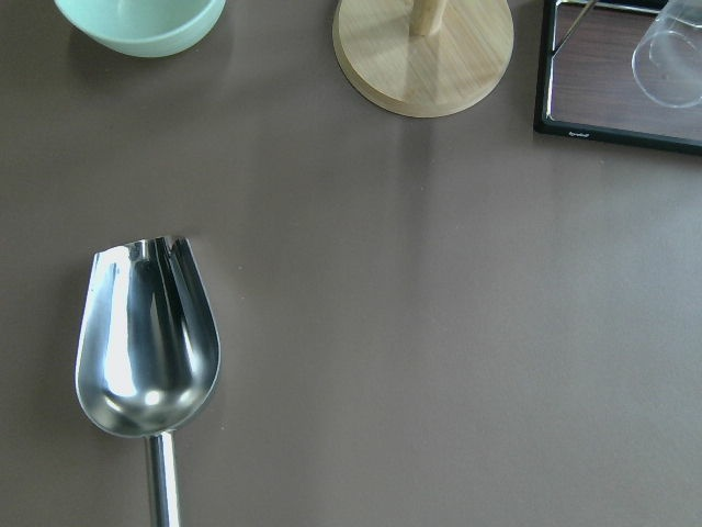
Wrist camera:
### camera to point (236, 328) distance pls
(Unit: inches) No need to be exact. Tell me briefly.
Roughly 15 in.

### What's the camera's distance to point (360, 282) in inches? No need to be exact. Answer in a sentence.
I'd estimate 15 in.

### Say how far point (466, 382) is from point (340, 359). (Unit: inches) No need to be exact. Answer in a sentence.
The distance is about 4 in.

### How far into the scene is point (582, 147), counting from the camera in inches? No need to be exact. Tell me briefly.
About 16 in from the camera.

